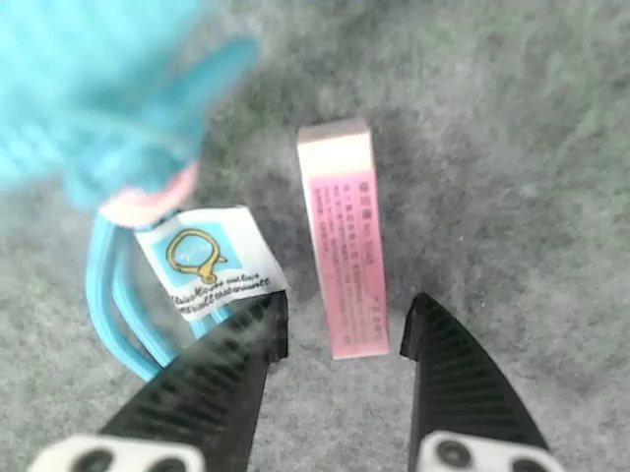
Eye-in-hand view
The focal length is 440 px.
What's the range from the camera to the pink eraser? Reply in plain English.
The camera is 10.8 cm from the pink eraser.
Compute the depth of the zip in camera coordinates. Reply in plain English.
I'd need a view that shows the zip, and this one doesn't.
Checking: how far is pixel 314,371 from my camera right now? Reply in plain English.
I'd estimate 13.9 cm.
